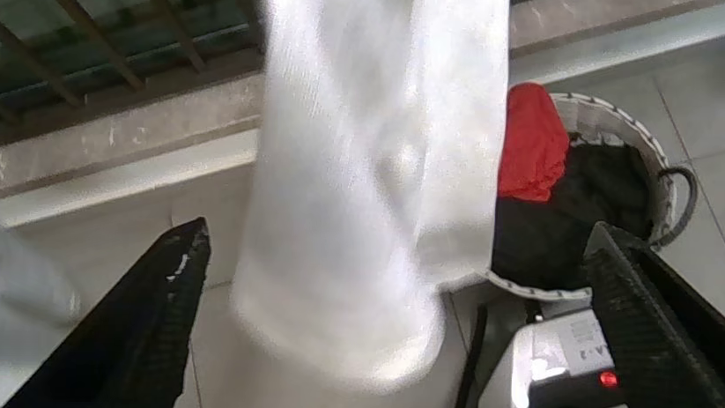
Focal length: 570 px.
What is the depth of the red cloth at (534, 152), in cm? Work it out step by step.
Physical size ≈ 18.8 cm
Endpoints: (529, 201), (542, 86)
Size in pixels = sqrt((542 - 529)^2 + (201 - 86)^2) = 116 px
Depth = focal length * physical size / size in pixels = 570 * 18.8 / 116 = 92.4 cm
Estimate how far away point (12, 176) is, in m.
1.154
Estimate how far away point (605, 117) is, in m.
0.960
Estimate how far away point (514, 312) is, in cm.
111.8
